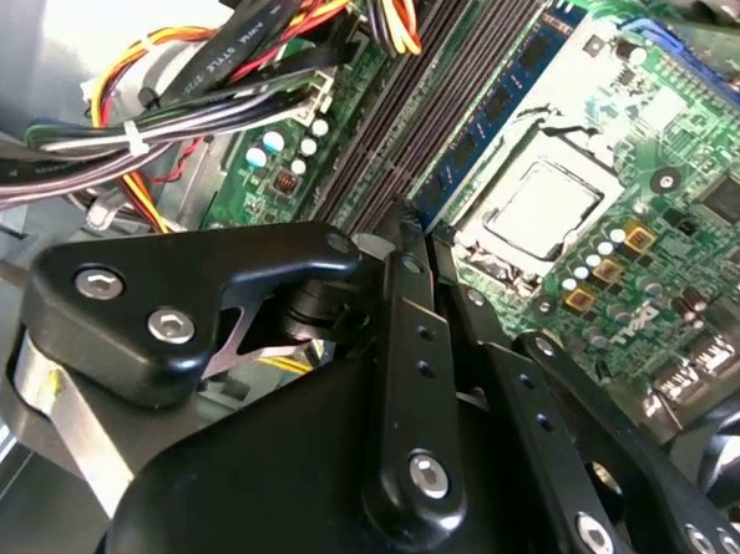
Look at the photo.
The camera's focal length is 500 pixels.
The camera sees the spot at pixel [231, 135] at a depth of 20.2 cm.
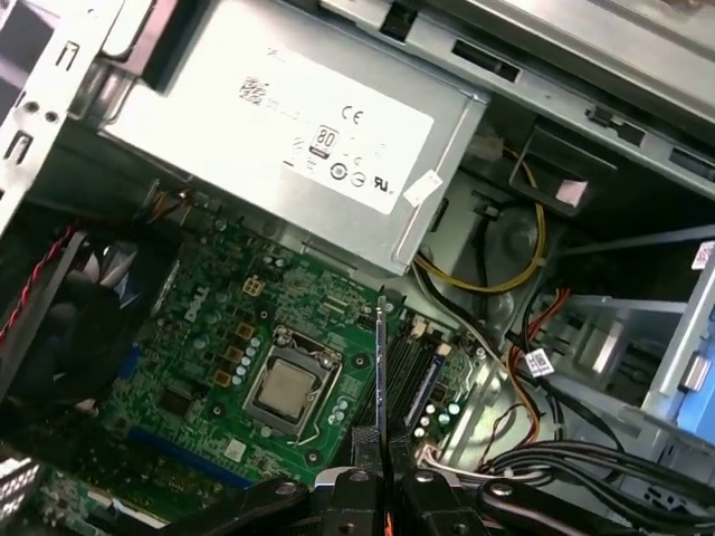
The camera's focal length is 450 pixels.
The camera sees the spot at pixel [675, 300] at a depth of 18.8 cm.
